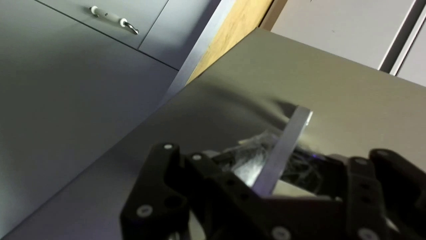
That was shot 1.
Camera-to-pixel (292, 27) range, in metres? The estimated depth of pixel (292, 27) from the camera is 0.610 metres.
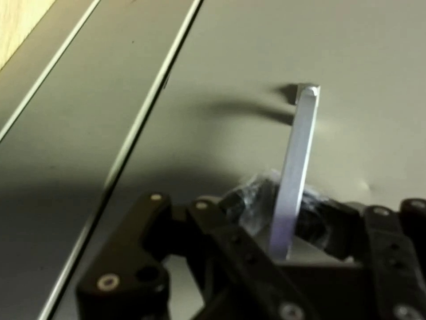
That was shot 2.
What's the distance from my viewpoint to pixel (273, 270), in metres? The depth of pixel (273, 270) is 0.080 metres.
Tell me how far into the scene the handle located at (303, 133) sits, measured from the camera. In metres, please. In this image, the depth of the handle located at (303, 133) is roughly 0.150 metres.
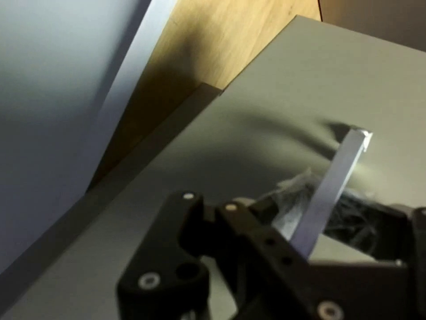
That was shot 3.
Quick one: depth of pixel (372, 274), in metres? The depth of pixel (372, 274) is 0.087 metres.
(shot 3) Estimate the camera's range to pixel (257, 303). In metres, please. The distance from the camera to pixel (257, 303) is 0.081 metres.
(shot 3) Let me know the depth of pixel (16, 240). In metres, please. Pixel (16, 240) is at a depth of 0.355 metres.
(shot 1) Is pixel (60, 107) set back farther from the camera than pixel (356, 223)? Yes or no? Yes.
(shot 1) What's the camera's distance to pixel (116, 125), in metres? Pixel (116, 125) lies at roughly 0.480 metres from the camera.
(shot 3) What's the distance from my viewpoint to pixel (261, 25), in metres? Along the camera's viewing axis, pixel (261, 25) is 0.503 metres out.
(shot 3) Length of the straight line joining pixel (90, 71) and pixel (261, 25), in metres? The distance from pixel (90, 71) to pixel (261, 25) is 0.285 metres.
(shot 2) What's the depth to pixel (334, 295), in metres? Pixel (334, 295) sits 0.085 metres from the camera.
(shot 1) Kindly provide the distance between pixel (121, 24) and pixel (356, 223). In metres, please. distance from pixel (121, 24) to pixel (356, 223) is roughly 0.543 metres
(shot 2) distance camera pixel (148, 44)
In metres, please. The image puts pixel (148, 44) at a depth of 0.239 metres.
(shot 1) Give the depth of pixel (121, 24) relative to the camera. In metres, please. The camera sees pixel (121, 24) at a depth of 0.506 metres.
